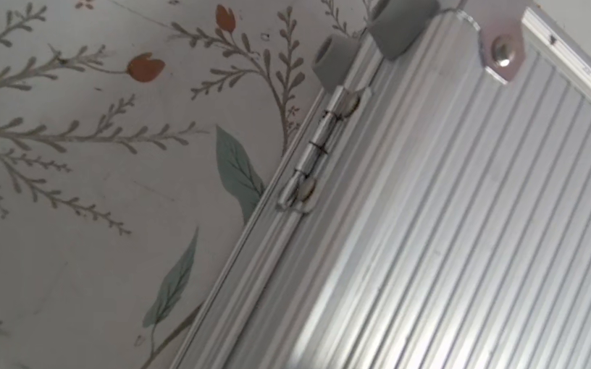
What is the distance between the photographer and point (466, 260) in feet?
0.31

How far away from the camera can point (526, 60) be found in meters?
0.10

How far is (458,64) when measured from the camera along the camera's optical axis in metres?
0.10

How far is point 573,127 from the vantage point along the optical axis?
109 millimetres

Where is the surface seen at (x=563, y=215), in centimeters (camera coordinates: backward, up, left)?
(-10.6, -0.7, -5.9)

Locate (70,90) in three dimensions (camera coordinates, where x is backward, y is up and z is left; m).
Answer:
(-0.136, 0.025, 0.063)

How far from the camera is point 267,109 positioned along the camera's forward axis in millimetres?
154

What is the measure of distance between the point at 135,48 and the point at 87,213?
4.6 centimetres

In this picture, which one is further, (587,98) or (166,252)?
(166,252)

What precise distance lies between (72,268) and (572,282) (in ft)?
0.41

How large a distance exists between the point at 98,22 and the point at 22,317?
79 millimetres

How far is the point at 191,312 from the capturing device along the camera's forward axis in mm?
144

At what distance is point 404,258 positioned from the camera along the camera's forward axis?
90 mm

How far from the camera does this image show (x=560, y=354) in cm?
10.3

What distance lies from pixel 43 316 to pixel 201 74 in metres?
0.08

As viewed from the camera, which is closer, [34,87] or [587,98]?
[587,98]

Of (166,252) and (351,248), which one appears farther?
(166,252)

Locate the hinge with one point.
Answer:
(319, 142)
